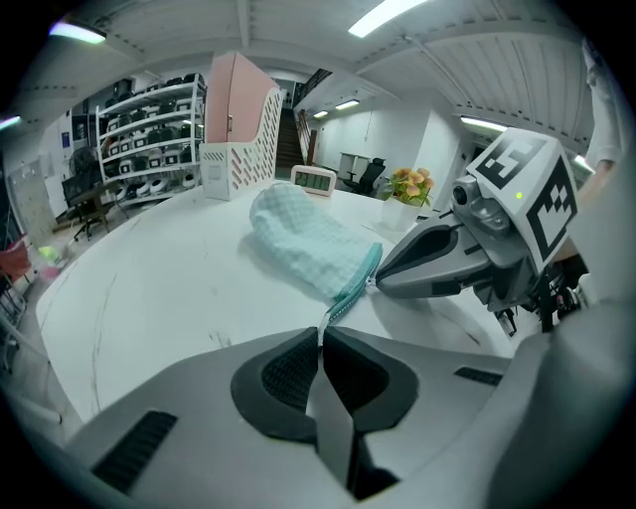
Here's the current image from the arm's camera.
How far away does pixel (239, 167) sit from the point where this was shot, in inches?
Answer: 11.6 in
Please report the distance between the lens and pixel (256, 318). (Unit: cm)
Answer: 11.3 cm
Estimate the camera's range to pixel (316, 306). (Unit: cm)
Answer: 13.3 cm
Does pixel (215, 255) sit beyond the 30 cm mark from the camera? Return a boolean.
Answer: false
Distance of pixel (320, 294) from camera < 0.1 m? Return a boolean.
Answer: false
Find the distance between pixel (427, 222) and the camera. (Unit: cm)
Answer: 14.7 cm
